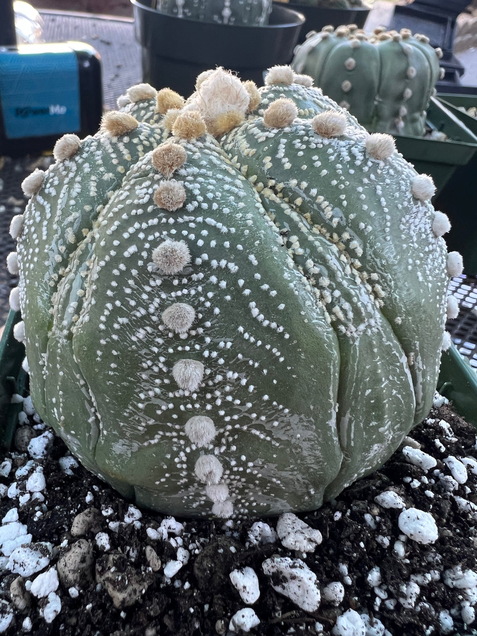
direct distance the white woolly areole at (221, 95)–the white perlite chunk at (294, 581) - 9 cm
